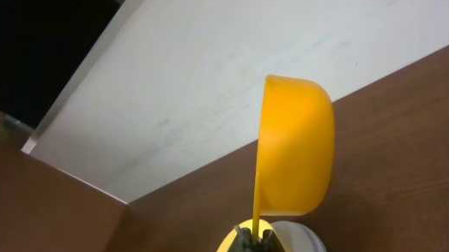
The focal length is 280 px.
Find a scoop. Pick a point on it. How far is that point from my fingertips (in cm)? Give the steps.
Where the fingertips would meet: pixel (259, 243), depth ≈ 9.5 cm
Scoop: pixel (295, 147), depth ≈ 10.1 cm
Ahead = object depth − fingertip depth = 10.1 − 9.5 = 0.6 cm
Right of the fingertips ≈ 1.3 cm
Down from the fingertips ≈ -3.3 cm
Straight-line distance = √(ahead² + right² + down²) = √(0.6² + 1.3² + (-3.3)²) = 3.6 cm
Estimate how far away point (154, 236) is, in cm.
74.7
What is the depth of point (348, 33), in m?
0.458
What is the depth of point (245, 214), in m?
0.539
